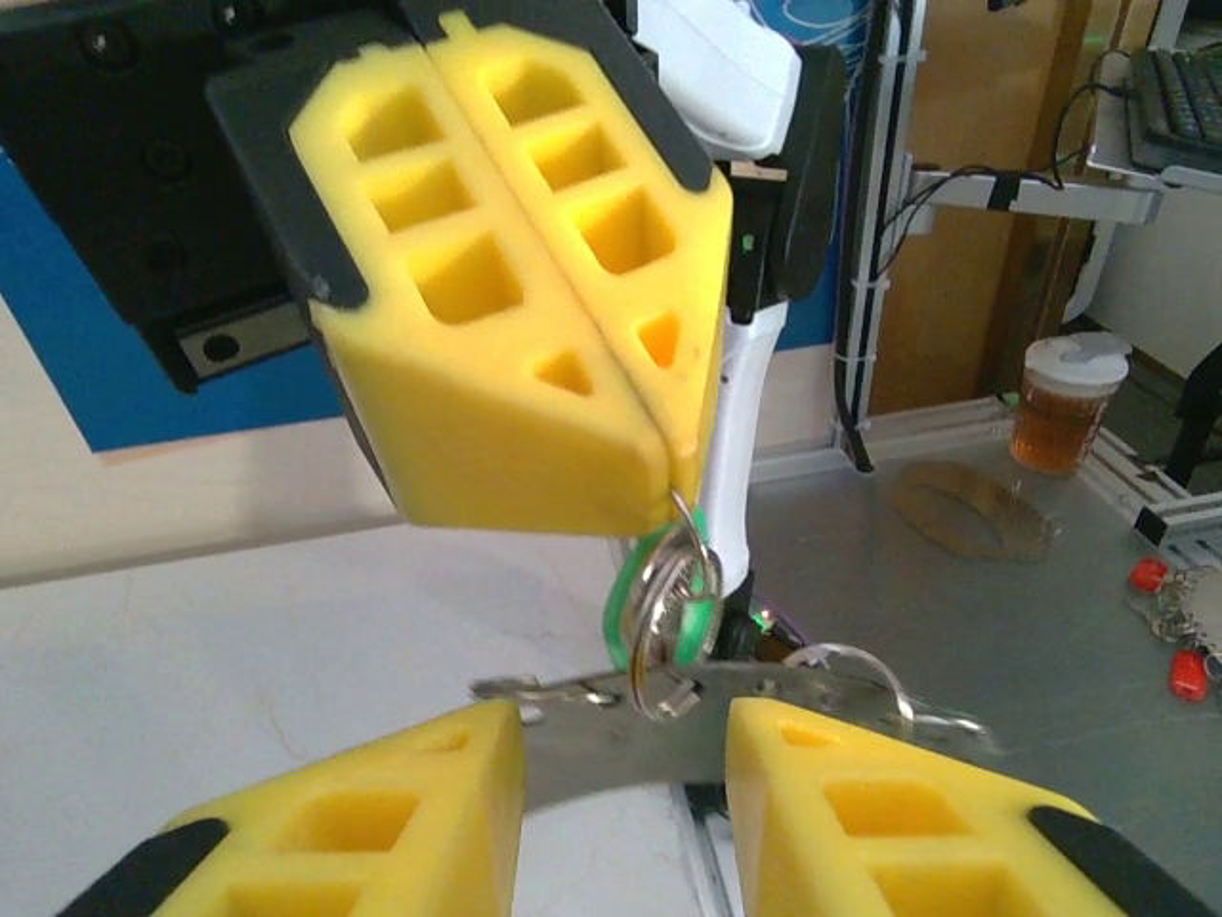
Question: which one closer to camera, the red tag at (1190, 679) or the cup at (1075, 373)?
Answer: The red tag is closer.

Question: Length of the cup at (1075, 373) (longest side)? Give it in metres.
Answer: I'd guess 0.145 metres.

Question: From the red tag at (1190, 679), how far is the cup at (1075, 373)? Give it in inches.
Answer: I'd say 11.6 inches.

